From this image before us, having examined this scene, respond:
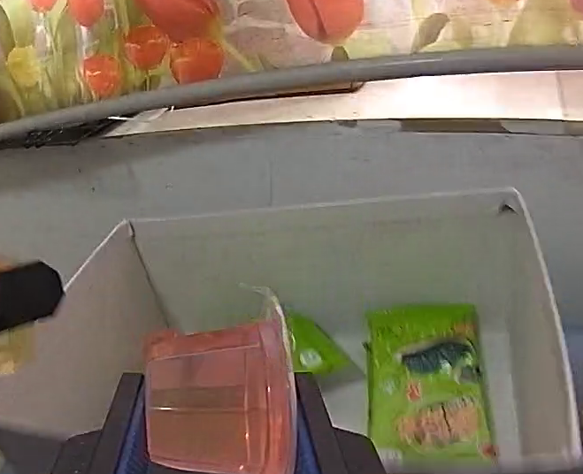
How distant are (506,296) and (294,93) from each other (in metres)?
0.306

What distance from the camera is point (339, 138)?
48.1cm

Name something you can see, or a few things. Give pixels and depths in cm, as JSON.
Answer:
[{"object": "green packets", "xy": [430, 381], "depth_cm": 32.4}]

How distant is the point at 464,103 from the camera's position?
17.61 inches

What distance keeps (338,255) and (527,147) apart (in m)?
0.185

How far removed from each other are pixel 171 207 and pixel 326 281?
273mm

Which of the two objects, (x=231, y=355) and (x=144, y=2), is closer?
(x=231, y=355)

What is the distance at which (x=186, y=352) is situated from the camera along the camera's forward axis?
0.124 m

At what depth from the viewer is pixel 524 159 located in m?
0.418

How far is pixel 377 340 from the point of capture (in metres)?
0.364

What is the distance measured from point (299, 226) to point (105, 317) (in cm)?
15.3

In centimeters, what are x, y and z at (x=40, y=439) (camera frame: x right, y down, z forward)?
(-11.9, 9.9, 22.9)

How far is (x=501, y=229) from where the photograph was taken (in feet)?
1.130

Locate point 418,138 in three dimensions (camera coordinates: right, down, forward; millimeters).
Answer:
(110, -83, 451)

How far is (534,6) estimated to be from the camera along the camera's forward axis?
352 millimetres

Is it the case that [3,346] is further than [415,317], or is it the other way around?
[415,317]

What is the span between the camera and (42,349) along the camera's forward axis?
30.2 centimetres
